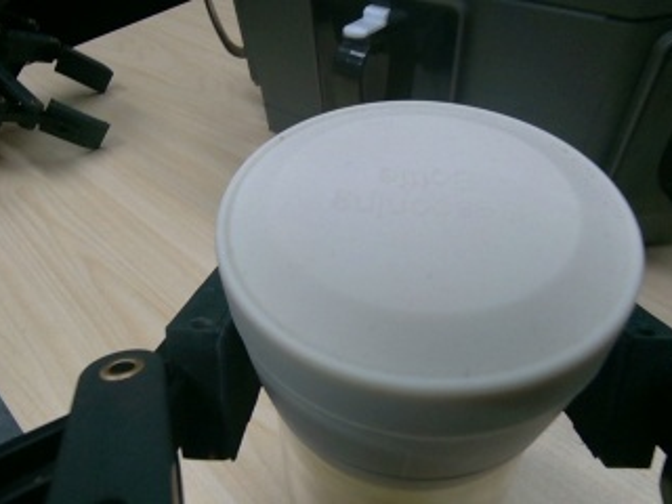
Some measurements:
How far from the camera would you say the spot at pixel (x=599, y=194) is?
69 mm
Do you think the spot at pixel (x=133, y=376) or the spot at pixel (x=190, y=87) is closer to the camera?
The spot at pixel (x=133, y=376)
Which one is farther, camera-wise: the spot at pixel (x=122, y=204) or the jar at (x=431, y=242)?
The spot at pixel (x=122, y=204)
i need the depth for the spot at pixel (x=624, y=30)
149 mm
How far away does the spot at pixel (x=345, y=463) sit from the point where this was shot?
68 mm
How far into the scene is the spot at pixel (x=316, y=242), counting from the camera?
65 mm
